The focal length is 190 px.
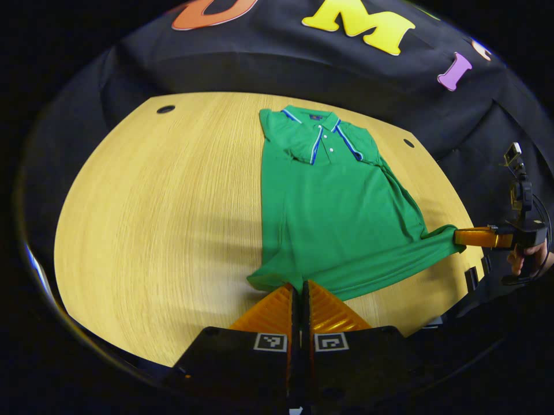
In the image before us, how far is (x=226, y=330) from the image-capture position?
69 mm

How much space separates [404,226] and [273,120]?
15.49 inches

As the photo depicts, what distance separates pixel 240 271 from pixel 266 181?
6.16 inches

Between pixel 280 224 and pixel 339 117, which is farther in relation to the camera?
pixel 339 117

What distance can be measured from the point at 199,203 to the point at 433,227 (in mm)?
469

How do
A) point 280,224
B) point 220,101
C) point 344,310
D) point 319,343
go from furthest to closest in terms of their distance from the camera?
point 220,101
point 280,224
point 344,310
point 319,343

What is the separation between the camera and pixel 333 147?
379 mm

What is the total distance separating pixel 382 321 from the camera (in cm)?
18.1

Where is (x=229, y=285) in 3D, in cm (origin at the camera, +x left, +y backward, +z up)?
(5.9, -19.5, -10.3)

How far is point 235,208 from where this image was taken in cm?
25.3

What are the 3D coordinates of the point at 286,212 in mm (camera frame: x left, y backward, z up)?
(-13, -262, -9)

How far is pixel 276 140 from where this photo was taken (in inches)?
13.87

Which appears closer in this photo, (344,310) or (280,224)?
(344,310)

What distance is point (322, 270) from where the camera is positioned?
0.714 ft

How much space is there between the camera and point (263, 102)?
1.552ft

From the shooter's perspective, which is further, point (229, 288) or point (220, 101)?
point (220, 101)

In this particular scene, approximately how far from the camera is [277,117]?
1.378 feet

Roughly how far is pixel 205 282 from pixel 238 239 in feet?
0.247

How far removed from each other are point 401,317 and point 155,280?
1.152 feet

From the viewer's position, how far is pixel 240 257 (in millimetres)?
217

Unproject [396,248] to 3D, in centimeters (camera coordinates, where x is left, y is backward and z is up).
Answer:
(-18.4, -23.8, -7.3)

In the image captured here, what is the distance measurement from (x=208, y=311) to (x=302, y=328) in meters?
0.147

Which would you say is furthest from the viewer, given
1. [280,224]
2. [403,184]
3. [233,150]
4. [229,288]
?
[403,184]
